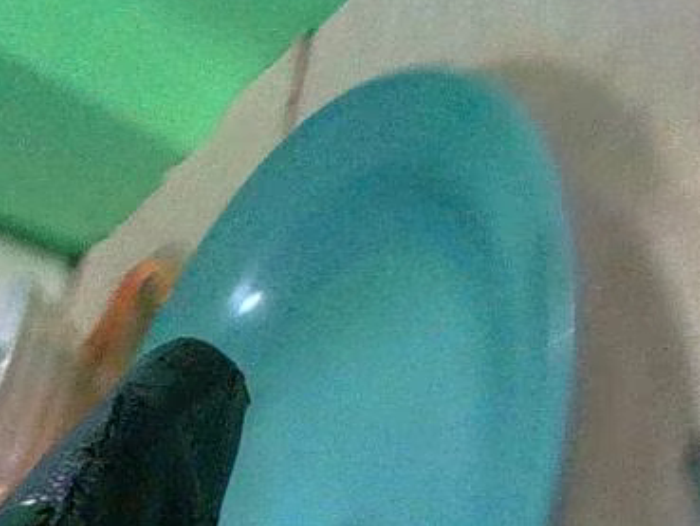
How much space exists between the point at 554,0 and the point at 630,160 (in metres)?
0.081

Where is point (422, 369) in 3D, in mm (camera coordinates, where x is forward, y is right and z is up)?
(195, 18, -27)

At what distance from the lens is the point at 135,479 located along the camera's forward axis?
7.4 centimetres

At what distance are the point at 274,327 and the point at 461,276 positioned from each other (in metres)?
0.098

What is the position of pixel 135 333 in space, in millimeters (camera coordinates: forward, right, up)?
(376, -100, -34)

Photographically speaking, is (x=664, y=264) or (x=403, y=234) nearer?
(x=664, y=264)

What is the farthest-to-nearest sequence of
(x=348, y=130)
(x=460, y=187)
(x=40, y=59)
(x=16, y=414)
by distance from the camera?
(x=40, y=59) → (x=16, y=414) → (x=348, y=130) → (x=460, y=187)

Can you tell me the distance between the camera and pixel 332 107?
0.252m

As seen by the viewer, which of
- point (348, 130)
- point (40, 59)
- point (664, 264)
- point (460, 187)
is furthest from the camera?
point (40, 59)

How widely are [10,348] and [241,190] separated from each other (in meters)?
0.135

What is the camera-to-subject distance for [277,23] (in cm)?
38.3

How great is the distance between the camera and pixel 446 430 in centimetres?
17.7

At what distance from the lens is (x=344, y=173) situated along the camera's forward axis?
9.68 inches

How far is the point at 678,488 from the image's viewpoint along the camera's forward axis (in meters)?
0.129

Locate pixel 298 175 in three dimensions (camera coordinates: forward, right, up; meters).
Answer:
(0.262, -0.017, 0.029)

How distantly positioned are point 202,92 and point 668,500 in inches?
13.99

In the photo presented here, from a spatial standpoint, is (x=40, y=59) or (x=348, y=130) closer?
(x=348, y=130)

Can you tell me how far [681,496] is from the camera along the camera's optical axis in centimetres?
12.8

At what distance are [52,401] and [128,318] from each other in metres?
0.058

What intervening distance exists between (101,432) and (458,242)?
5.28 inches

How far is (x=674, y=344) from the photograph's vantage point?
0.144 metres

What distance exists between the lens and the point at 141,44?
41.0cm

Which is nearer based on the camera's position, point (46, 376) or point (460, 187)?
point (460, 187)
